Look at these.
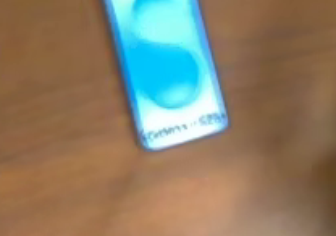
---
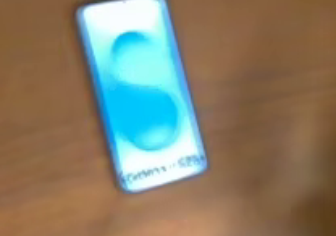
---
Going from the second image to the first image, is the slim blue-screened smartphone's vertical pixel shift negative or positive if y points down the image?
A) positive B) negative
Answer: B
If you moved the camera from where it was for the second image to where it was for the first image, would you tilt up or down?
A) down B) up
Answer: A
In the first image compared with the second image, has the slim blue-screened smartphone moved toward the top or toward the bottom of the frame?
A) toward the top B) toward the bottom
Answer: A
